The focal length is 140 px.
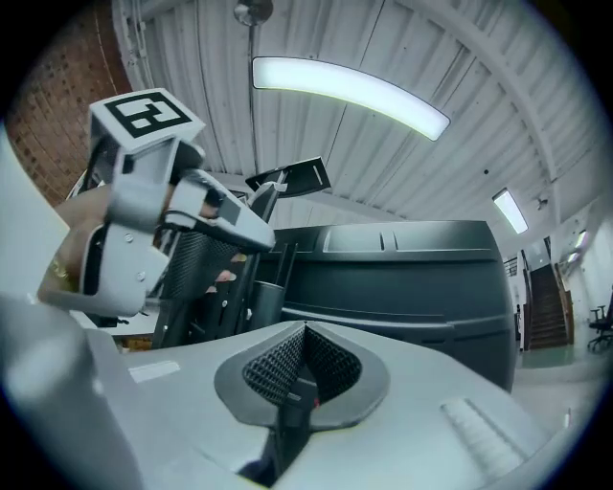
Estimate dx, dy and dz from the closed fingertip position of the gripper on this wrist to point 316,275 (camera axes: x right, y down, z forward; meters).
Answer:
(0.027, 0.006, 0.194)

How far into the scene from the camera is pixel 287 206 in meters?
2.16

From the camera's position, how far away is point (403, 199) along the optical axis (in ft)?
5.44

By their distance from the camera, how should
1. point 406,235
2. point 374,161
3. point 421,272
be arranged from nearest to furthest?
point 421,272
point 406,235
point 374,161

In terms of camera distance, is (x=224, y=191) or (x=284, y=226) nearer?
(x=224, y=191)

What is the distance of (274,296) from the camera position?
0.554 feet

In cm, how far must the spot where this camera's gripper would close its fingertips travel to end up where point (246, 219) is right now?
9.0

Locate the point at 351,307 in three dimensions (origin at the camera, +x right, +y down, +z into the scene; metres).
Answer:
(0.078, 0.108, 0.243)

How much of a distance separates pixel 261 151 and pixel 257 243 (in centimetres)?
165.7

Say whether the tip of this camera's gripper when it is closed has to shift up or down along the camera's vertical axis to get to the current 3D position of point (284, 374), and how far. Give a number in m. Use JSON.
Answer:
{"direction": "down", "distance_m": 0.031}

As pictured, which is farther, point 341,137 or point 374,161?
point 374,161

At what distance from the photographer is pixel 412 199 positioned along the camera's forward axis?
1.61 m

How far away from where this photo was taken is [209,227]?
9.4 cm

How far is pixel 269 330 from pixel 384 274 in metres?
0.23

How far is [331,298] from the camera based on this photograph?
10.43 inches

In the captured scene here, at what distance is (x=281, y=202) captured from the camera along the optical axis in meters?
2.10

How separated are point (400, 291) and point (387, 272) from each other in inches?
1.68

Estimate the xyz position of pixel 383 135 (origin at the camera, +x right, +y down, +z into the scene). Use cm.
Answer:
(67.5, -98.9, 100.9)

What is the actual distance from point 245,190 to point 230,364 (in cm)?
187.9

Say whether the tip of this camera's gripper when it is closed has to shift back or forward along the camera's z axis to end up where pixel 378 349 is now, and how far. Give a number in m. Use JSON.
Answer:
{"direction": "back", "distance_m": 0.042}

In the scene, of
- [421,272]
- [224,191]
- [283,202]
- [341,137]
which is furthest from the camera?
[283,202]

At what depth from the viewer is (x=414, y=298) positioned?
0.21 meters

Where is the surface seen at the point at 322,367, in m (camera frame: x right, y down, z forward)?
(0.010, 0.082, 0.082)

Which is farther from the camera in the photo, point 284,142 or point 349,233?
point 284,142

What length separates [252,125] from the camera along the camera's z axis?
1.09 metres

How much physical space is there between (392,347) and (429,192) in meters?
2.15
